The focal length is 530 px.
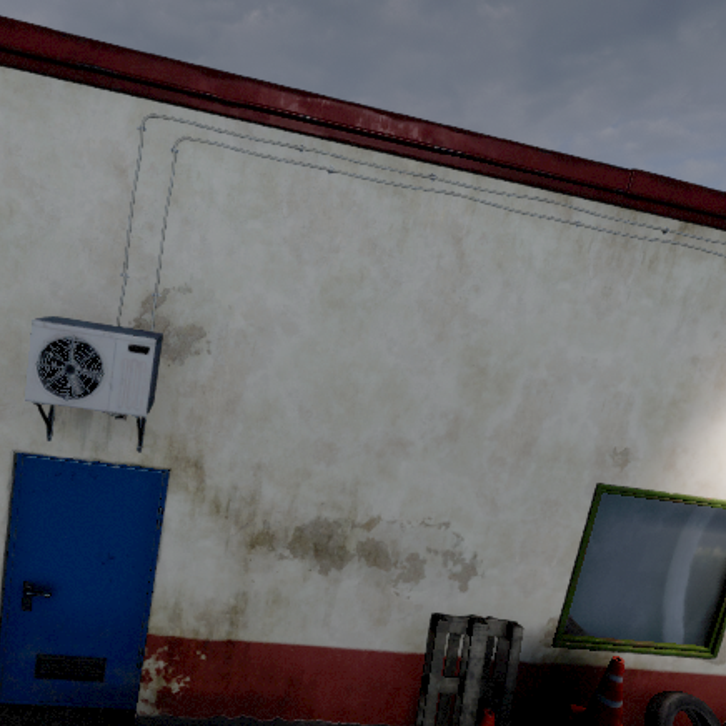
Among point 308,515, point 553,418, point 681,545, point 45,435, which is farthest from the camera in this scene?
point 681,545

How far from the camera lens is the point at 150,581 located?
4.12 meters

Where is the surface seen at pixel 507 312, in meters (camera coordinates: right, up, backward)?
(1.12, 0.40, -4.42)

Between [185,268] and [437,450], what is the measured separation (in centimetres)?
245

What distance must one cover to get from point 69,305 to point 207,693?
3375 millimetres

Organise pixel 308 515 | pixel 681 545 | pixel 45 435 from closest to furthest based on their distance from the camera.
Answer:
pixel 45 435 < pixel 308 515 < pixel 681 545

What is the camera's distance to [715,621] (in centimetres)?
543

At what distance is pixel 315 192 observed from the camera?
12.9ft

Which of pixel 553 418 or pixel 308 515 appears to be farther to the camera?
pixel 553 418

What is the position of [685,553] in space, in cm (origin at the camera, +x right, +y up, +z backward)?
(297, -179, -526)

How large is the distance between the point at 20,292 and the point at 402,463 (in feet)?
10.3

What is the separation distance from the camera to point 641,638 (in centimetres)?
531

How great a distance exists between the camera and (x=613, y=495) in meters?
4.98

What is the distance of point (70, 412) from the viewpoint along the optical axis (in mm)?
3718

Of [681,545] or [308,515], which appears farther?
[681,545]

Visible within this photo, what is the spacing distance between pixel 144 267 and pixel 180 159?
31.3 inches

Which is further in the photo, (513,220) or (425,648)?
(425,648)

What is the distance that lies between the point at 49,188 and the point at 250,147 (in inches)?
55.7

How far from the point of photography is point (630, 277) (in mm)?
4622

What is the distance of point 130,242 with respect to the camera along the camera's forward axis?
144 inches

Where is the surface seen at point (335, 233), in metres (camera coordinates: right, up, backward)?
(-0.22, 0.95, -4.00)

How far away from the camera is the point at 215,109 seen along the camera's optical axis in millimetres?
3620

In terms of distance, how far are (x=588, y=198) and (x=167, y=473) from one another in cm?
392
